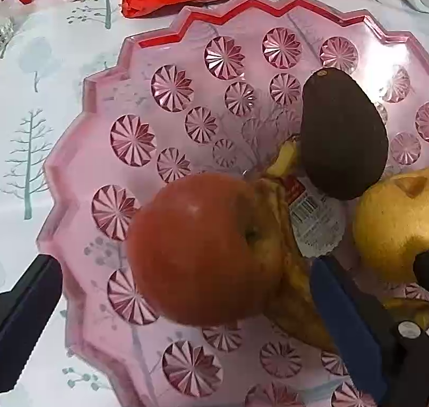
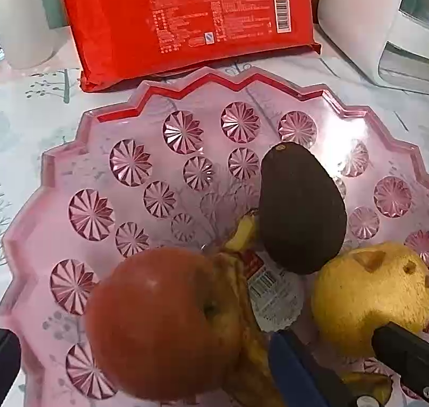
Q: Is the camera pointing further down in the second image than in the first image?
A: no
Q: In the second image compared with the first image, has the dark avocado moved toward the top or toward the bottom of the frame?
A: toward the bottom
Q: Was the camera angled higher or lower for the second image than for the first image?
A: higher
